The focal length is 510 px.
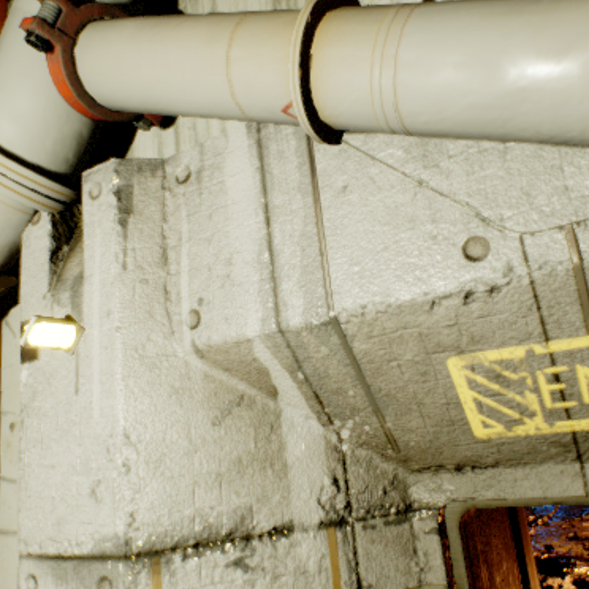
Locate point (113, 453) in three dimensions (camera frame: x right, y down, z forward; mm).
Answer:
(-679, 604, 1953)

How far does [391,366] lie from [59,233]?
1.66 meters

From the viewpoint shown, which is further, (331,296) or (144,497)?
(144,497)

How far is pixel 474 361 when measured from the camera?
1.63 m

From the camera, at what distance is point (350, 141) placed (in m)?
1.78

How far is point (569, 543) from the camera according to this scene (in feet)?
27.8

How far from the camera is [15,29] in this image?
7.38ft

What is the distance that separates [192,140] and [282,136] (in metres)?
0.84

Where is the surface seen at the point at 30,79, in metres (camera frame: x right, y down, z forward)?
(-1.10, -0.90, 2.23)

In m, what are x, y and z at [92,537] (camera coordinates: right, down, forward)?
(-0.75, 0.92, 1.94)

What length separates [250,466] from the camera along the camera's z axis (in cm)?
197

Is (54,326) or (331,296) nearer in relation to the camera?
(331,296)

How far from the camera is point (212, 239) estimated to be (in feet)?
6.70

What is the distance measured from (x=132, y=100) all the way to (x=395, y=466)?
1.84m

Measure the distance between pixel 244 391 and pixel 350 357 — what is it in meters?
0.50

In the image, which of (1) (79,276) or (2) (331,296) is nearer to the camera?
(2) (331,296)

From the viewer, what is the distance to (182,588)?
6.03ft

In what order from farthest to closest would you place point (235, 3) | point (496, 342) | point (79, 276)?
point (235, 3) > point (79, 276) > point (496, 342)

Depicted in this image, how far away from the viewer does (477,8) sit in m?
1.30

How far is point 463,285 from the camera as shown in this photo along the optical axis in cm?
150

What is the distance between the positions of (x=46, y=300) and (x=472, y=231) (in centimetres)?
182

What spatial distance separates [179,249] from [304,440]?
93cm

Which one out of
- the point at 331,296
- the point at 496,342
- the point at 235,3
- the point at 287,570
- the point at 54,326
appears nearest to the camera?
the point at 496,342
